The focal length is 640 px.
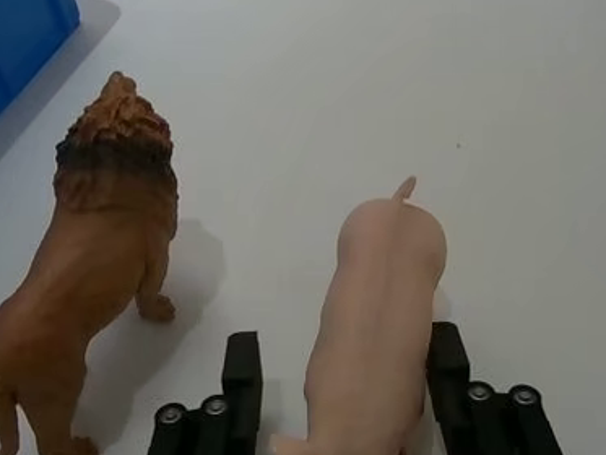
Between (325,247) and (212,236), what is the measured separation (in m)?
0.040

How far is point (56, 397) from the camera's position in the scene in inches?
6.25

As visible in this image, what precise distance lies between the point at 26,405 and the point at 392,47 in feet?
0.692

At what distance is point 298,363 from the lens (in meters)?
0.197

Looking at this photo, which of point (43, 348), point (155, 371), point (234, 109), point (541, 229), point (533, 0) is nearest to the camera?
point (43, 348)

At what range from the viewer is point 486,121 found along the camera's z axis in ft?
0.842

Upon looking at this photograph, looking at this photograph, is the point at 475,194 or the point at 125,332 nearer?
the point at 125,332

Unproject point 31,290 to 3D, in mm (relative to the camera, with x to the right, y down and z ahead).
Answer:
(-64, 15, 153)

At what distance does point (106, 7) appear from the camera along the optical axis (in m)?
0.317

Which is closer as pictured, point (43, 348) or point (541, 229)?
point (43, 348)

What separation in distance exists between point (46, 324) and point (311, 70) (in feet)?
0.560

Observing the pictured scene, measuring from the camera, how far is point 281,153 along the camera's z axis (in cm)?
25.1

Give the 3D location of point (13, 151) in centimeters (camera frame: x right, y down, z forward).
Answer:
(-11.5, -3.0, 25.6)

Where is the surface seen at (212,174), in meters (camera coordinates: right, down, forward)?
(-0.035, -0.020, 0.245)

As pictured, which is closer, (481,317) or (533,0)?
(481,317)

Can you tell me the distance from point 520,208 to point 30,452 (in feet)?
0.573

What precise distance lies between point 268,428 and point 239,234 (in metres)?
0.070

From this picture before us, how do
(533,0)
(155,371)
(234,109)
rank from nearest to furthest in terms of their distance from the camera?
(155,371)
(234,109)
(533,0)

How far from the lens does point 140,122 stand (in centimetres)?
17.1

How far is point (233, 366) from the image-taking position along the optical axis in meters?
0.165

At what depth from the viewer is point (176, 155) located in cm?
25.3

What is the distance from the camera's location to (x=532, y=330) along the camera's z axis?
0.199m

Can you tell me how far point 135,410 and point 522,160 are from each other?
0.163m
